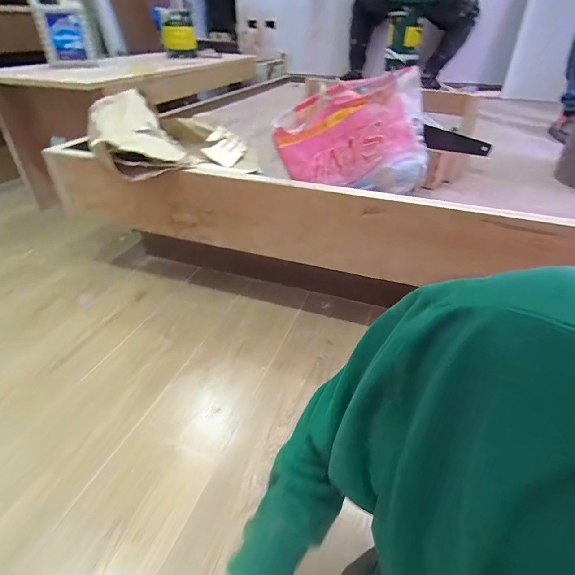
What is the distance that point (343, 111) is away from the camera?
2.745 feet

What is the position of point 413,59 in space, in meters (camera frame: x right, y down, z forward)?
(0.757, -1.370, 2.165)

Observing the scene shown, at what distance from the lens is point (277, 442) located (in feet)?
2.44

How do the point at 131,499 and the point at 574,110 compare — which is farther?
the point at 574,110

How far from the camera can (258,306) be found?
3.538 ft

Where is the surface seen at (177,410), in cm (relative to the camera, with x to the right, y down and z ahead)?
(-26.0, 29.2, 85.4)

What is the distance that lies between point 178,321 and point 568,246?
35.90 inches

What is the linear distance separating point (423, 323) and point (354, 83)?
0.81m

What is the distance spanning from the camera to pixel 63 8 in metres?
1.36

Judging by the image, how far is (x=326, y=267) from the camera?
91.0cm

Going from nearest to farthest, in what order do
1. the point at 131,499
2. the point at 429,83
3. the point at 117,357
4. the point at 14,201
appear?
1. the point at 131,499
2. the point at 117,357
3. the point at 14,201
4. the point at 429,83

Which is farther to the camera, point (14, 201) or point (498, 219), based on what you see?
point (14, 201)

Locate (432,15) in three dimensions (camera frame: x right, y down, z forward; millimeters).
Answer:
(906, -1696, 2247)

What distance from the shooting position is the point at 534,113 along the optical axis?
1.80 meters

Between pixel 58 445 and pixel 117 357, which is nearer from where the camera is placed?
pixel 58 445

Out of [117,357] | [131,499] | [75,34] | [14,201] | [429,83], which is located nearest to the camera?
[131,499]

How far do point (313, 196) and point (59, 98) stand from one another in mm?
1348

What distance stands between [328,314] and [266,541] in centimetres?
75.2

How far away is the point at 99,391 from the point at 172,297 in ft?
1.00

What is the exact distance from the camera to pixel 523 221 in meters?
0.70

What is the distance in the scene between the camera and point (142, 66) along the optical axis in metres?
1.68

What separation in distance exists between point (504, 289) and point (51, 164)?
1235 millimetres

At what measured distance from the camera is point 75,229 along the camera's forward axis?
1.51 metres
